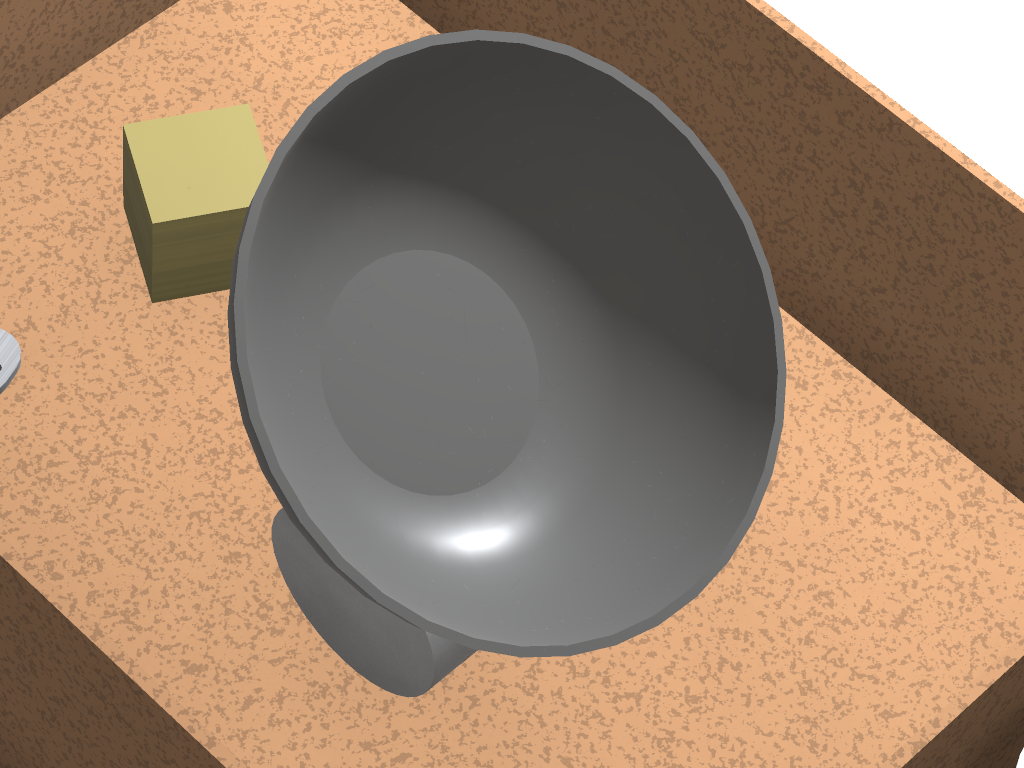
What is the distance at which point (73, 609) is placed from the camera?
915 millimetres

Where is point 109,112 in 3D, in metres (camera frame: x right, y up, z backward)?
(-0.134, 0.090, -1.167)

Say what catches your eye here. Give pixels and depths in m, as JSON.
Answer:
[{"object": "block", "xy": [190, 196], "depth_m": 1.097}]

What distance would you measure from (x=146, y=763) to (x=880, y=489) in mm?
282

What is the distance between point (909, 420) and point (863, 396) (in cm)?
1.7

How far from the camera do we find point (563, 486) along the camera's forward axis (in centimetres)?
101.3

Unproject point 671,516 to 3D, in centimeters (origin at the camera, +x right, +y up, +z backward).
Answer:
(4.5, -3.8, -100.1)

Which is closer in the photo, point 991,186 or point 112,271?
point 991,186

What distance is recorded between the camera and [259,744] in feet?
3.38

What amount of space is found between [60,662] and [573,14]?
0.31m

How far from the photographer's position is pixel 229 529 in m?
1.07

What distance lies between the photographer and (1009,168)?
1191mm

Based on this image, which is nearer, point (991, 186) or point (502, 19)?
point (991, 186)

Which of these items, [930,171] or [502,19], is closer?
[930,171]

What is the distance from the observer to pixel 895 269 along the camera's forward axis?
1.08m

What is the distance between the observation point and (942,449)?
1115mm

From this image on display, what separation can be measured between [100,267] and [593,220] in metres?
0.19

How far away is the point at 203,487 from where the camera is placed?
1.08m
